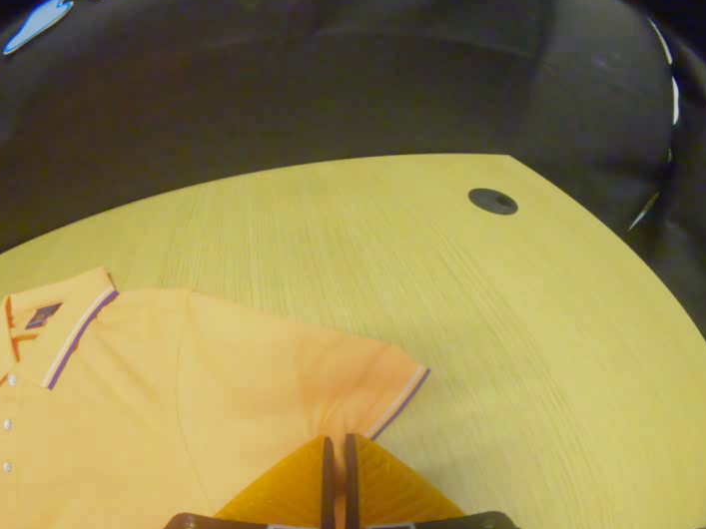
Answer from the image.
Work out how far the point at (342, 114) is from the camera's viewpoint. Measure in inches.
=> 12.9 in
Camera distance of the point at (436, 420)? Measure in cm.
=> 13.7 cm
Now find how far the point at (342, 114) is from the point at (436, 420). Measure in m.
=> 0.344 m
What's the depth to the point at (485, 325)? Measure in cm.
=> 18.3 cm
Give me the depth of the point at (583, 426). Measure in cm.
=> 12.5 cm
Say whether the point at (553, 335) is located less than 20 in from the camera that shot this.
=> Yes
